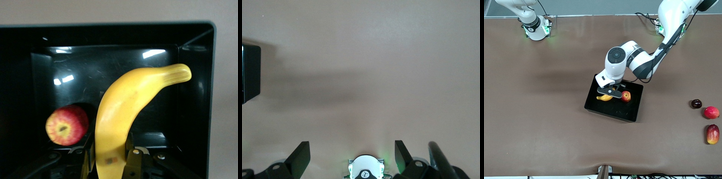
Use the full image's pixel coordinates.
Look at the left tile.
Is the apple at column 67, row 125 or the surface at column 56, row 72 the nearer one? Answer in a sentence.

Between the apple at column 67, row 125 and the surface at column 56, row 72, the one closer to the camera is the apple at column 67, row 125.

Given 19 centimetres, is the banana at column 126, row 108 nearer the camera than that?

Yes.

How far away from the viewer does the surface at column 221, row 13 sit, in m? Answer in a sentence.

In camera coordinates, the surface at column 221, row 13 has a depth of 0.278 metres.

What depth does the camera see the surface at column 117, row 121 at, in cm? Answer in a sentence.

The surface at column 117, row 121 sits 12.8 centimetres from the camera.

